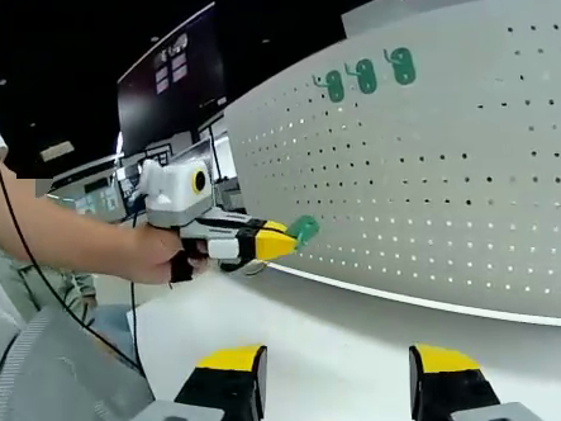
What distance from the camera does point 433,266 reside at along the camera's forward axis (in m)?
0.293

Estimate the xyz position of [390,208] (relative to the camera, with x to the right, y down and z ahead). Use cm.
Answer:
(13.9, -0.3, 32.0)

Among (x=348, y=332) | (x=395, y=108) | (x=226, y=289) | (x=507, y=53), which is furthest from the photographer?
(x=226, y=289)

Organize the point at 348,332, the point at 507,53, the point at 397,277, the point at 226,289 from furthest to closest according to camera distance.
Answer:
the point at 226,289 > the point at 397,277 > the point at 348,332 > the point at 507,53

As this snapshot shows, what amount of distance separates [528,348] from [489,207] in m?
0.170

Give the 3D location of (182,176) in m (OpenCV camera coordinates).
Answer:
(-0.107, -0.037, 0.278)

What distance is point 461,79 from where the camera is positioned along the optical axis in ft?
0.661

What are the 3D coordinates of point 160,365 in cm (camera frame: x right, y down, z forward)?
(-19.9, 23.1, 33.6)

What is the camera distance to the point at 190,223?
28.9 cm

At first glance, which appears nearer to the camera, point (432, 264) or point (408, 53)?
point (408, 53)

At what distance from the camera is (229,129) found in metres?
0.567

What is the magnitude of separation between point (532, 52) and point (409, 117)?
16.2 cm

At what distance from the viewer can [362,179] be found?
0.341 m

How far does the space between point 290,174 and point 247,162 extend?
5.27 inches

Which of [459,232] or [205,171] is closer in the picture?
[459,232]

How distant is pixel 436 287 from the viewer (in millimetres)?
297

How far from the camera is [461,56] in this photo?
0.191 metres

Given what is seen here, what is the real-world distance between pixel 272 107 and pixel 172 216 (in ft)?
0.861

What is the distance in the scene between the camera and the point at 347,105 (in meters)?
0.322

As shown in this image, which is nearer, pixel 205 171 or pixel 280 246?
pixel 280 246

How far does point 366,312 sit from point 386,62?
33.3cm

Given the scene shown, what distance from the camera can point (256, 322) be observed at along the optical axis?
1.329 feet

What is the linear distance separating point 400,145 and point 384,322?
9.08 inches
